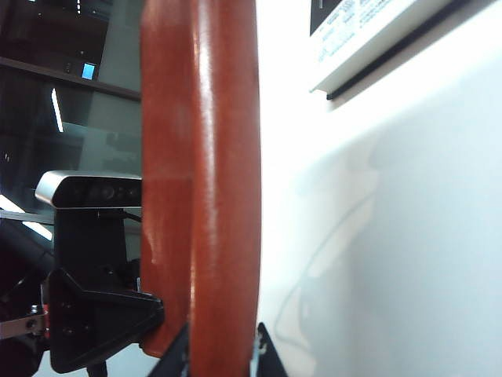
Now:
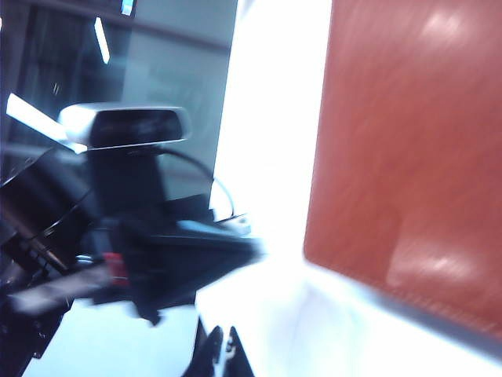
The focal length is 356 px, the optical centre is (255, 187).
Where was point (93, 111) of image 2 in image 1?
moved
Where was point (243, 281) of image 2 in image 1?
hidden
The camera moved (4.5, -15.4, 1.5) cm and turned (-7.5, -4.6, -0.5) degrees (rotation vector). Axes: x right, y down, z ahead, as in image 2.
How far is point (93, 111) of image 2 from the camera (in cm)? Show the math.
Same point in image 1: it moved, so can't triangulate
Depth: about 21.4 cm
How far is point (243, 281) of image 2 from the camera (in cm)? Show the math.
Same point in image 1: hidden, so can't triangulate
Depth: about 49.1 cm
